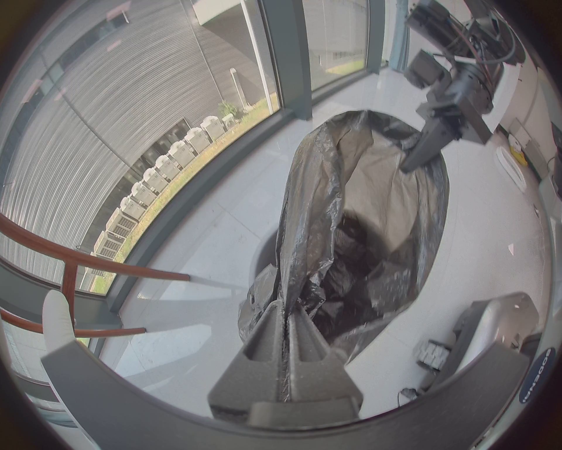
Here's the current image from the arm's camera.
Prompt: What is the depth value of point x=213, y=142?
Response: 597mm.

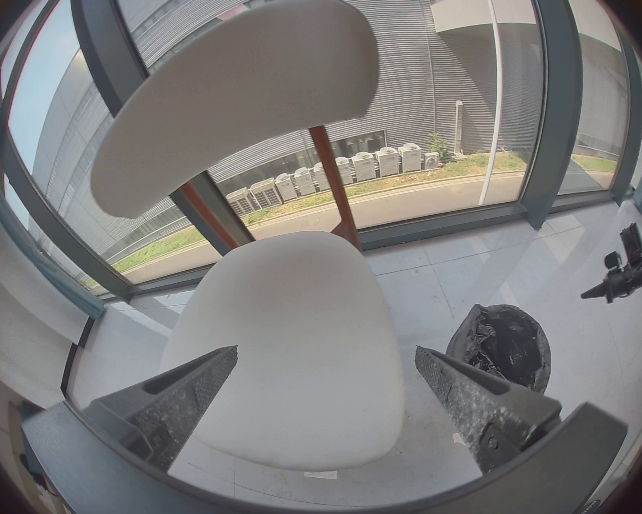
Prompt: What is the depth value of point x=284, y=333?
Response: 237mm.

